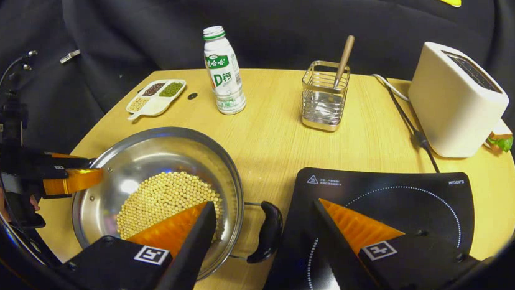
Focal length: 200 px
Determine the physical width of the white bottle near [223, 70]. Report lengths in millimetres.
60 millimetres, roughly.
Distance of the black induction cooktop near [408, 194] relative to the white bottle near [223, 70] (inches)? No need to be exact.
They're about 15 inches apart.
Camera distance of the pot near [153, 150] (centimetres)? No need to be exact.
Looks like 27 centimetres.
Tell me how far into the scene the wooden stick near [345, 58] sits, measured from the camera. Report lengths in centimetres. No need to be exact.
Maybe 35 centimetres.
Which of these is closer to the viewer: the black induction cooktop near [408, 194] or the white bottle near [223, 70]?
The black induction cooktop is closer.
